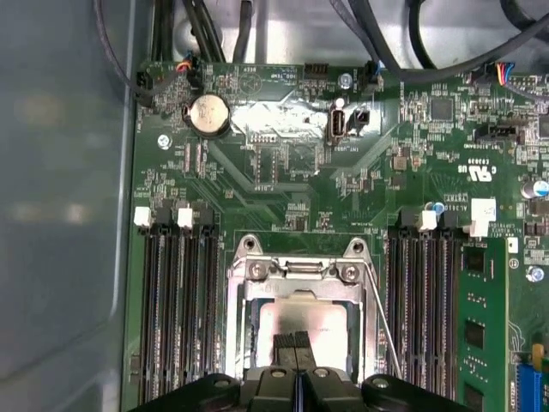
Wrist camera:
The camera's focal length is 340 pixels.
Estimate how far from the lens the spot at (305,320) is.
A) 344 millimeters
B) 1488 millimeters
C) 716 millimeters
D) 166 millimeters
D) 166 millimeters
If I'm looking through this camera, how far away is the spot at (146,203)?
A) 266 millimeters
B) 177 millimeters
B) 177 millimeters
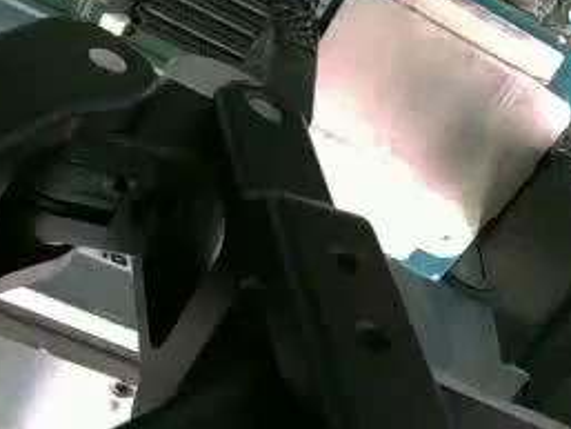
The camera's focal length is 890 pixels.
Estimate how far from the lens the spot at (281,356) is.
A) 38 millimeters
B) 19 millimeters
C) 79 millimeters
C) 79 millimeters
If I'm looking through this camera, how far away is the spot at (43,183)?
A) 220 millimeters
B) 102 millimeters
B) 102 millimeters
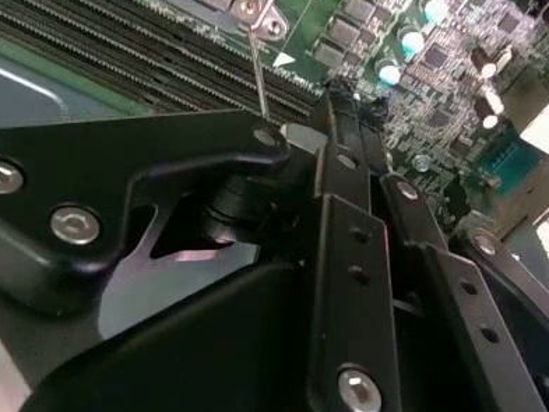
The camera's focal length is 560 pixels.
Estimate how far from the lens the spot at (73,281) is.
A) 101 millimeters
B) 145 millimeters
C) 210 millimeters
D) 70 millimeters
D) 70 millimeters
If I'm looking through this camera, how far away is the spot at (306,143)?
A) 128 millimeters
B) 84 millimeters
A) 128 millimeters
